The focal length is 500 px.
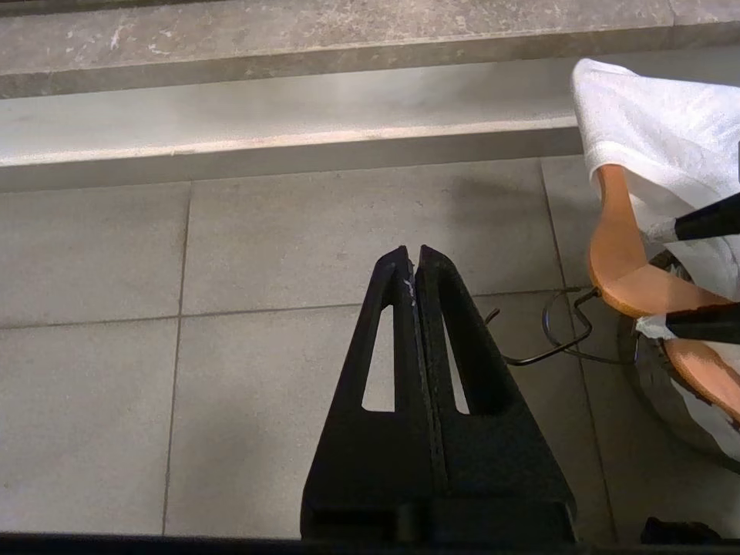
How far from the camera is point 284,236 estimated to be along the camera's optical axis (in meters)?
0.798

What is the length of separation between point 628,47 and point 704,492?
575mm

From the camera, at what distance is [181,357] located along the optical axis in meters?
0.739

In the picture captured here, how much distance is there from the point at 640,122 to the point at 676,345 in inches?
8.08

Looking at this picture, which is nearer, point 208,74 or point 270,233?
point 208,74

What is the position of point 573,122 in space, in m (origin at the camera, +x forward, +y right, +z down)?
(0.760, 0.304, -0.233)

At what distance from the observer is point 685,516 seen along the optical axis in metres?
0.649

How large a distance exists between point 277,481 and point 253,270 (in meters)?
0.311

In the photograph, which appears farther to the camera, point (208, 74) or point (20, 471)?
point (20, 471)

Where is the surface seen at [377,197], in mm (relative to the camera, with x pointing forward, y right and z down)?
(814, 10, -129)

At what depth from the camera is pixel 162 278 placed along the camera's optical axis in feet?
2.559

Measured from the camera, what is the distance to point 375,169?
829mm

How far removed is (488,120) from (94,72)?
525 mm

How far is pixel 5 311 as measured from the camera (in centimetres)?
76.9

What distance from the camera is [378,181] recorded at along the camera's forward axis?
82.2 centimetres

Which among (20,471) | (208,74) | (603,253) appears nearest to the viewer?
(603,253)

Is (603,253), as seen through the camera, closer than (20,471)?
Yes

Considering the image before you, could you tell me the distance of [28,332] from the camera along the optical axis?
75.6cm

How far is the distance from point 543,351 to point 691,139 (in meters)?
0.367

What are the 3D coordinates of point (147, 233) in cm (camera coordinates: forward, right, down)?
(80.5, -35.7, -7.0)

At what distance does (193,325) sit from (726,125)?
0.687 metres

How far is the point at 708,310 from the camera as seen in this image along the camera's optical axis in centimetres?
32.5

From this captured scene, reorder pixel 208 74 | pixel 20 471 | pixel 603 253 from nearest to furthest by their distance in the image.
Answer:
1. pixel 603 253
2. pixel 208 74
3. pixel 20 471
